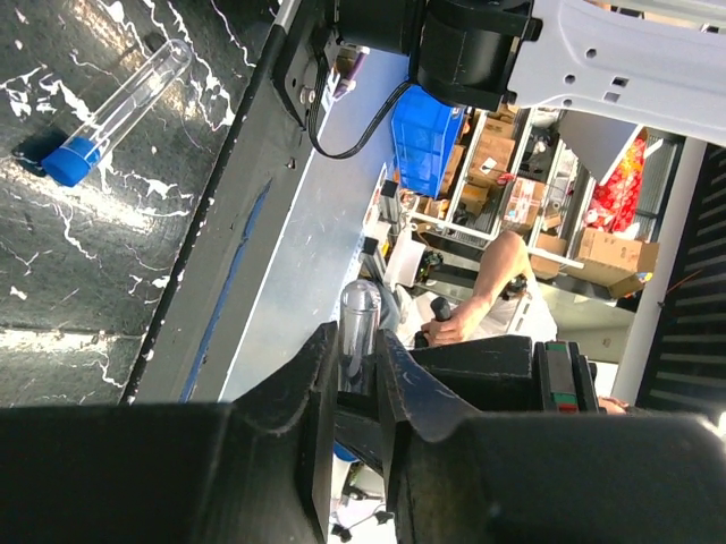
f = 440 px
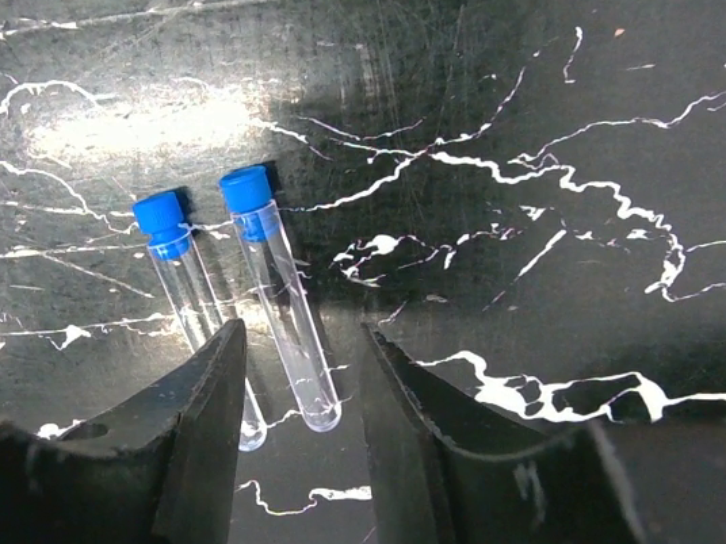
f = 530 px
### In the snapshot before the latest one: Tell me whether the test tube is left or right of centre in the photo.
left

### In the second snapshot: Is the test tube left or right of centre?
left

